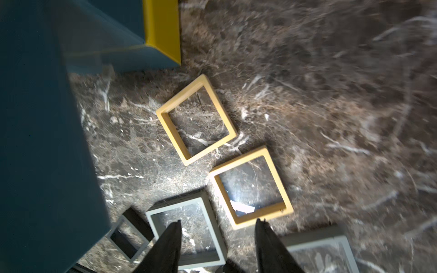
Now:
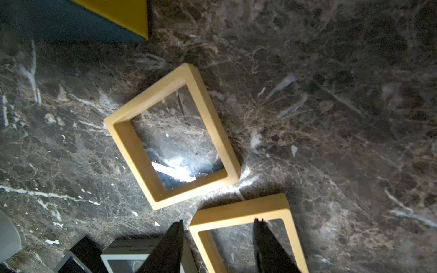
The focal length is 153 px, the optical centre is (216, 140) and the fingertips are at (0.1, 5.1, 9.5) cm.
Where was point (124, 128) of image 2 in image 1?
[165, 117]
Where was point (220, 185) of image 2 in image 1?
[226, 146]
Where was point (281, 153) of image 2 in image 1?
[260, 119]
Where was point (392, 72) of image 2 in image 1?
[307, 67]
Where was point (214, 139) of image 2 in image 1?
[221, 114]
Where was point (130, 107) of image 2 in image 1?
[168, 104]
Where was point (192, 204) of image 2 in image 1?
[209, 163]
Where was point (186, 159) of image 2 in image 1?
[203, 132]
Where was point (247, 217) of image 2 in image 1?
[243, 158]
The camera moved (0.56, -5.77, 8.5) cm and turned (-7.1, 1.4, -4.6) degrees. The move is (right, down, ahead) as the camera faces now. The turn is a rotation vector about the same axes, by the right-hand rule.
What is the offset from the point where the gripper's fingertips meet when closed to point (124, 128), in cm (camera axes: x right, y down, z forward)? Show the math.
In image 1: (165, 117)
Lens distortion: small
With the camera's turn undone = (165, 117) rotated by (7.1, -1.4, 4.6) degrees = (162, 92)
Parallax in x = 162 - 124 = 38 px
Pixels from centre = 162 - 216 = -54 px
Depth = (focal length · move right - pixels from centre · move ahead) / parallax = (153 · 0.56 - (-54) · 8.5) / 38 = (85.68 - (-459)) / 38 = 544.68 / 38 = 14.3 cm
Right of the camera = (x - centre x) · depth / focal length = (124 - 216) · 14.3 / 153 = -8.6 cm
Down from the camera = (y - centre y) · depth / focal length = (128 - 140) · 14.3 / 153 = -1.1 cm
Offset = (right, down, depth) - fingertips = (-8.6, -1.1, 14.3) - (0.1, 5.1, 9.5) = (-8.7, -6.2, 4.8) cm
Between the fingers? no
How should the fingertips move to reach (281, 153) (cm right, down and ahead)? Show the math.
In image 1: (260, 119)
Lens distortion: small
With the camera's turn undone = (260, 119) rotated by (7.1, -1.4, 4.6) degrees = (259, 103)
Parallax in y = 103 - 153 = -50 px
Pixels from centre = 103 - 140 = -37 px
Depth = (focal length · move down - pixels from centre · move ahead) / parallax = (153 · (-5.77) - (-37) · 8.5) / (-50) = (-882.81 - (-314.5)) / (-50) = -568.31 / (-50) = 11.4 cm
Right of the camera = (x - centre x) · depth / focal length = (281 - 216) · 11.4 / 153 = 4.8 cm
Down from the camera = (y - centre y) · depth / focal length = (153 - 140) · 11.4 / 153 = 1.0 cm
Offset = (right, down, depth) - fingertips = (4.8, 1.0, 11.4) - (0.1, 5.1, 9.5) = (4.7, -4.1, 1.9) cm
Between the fingers? no
